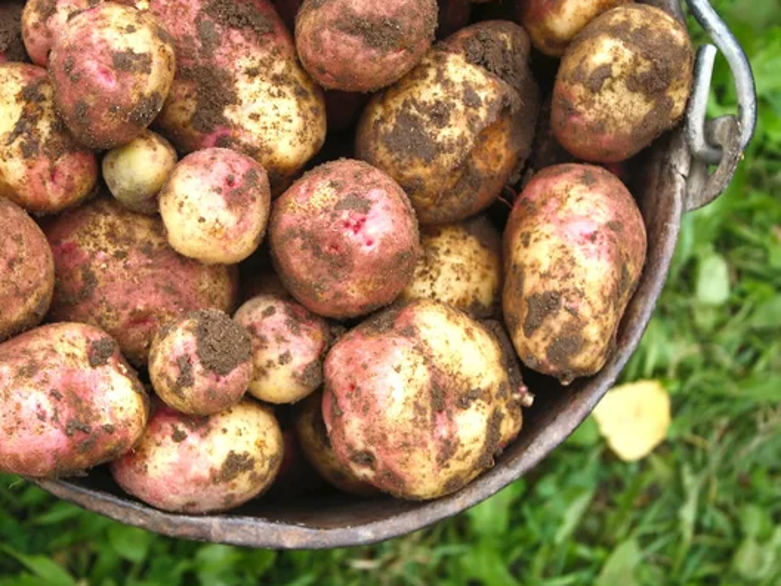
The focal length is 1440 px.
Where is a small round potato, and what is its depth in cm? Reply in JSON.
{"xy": [52, 403], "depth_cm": 52.9}
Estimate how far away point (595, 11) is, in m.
0.590
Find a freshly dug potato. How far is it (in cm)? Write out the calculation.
Pixel: (570, 268)
Edges: (559, 381), (583, 164)
Size in the image = sqrt((583 - 559)^2 + (381 - 164)^2) = 218 px
Actual size ≈ 8.5 cm
Depth = focal length * actual size / size in the image = 1440 * 8.5 / 218 = 56.1 cm
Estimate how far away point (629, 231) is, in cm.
56.9
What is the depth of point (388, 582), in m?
0.748
